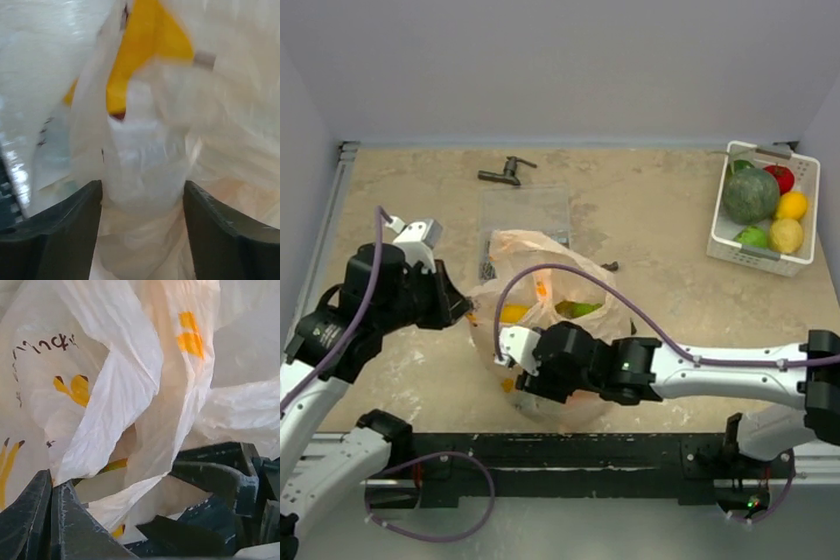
Prompt: depth of the spot at x=164, y=542
Response: 28.6 cm

Prompt: Tell me the depth offset from the spot at x=103, y=314 to the spot at x=245, y=520.
Response: 8.0 cm

Prompt: Estimate, in the real 3D scene, the distance from the spot at x=73, y=524 to the spot at x=161, y=539.
Response: 20.9 cm

Prompt: At what distance from the camera does the spot at x=161, y=539 appear?
Response: 28.7 cm

Prompt: What's the z-distance of the spot at x=132, y=383 from the camera?
Response: 16.6 cm

Prompt: Let me know the depth of the spot at x=73, y=524.
Response: 9.1 cm

Prompt: Taking 20 cm as the threshold, is the spot at x=65, y=485 beyond it from the camera? Return a boolean.
Response: false

Prompt: How far off is the spot at x=65, y=485 from the spot at x=132, y=383?
Response: 6.0 cm

